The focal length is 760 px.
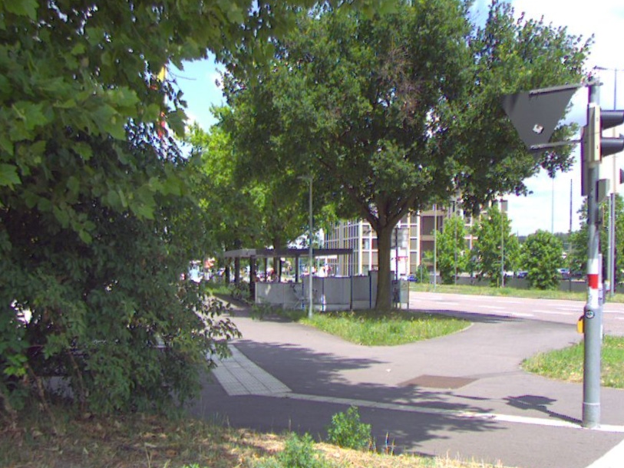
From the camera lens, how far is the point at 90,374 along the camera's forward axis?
573cm

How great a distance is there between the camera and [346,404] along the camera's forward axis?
9.53 meters

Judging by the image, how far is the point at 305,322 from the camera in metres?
24.2

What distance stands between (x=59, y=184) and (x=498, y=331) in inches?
650

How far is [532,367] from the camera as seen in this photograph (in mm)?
13140

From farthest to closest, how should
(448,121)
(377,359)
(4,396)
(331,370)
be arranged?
(448,121)
(377,359)
(331,370)
(4,396)

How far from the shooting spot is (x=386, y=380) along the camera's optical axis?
11488 mm

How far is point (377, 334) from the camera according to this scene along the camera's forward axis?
61.6 ft

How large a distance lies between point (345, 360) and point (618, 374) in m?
4.51

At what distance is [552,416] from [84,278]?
5513 millimetres

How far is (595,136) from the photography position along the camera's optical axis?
818 centimetres

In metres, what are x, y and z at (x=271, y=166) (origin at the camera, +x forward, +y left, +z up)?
(28.30, 1.57, 2.39)

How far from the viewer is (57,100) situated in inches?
171

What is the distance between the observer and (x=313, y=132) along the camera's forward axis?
23.6 meters

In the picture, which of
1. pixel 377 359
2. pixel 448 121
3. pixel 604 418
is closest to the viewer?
pixel 604 418

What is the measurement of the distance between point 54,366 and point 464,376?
7468 millimetres

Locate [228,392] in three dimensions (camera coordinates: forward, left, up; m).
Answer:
(10.58, 1.19, -2.14)

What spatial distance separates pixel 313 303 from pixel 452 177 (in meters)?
10.3

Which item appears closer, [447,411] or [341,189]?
[447,411]

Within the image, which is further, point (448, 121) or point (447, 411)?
point (448, 121)

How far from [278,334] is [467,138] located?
8076 millimetres

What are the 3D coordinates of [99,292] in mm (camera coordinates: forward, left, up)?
(5636, 1622, -427)
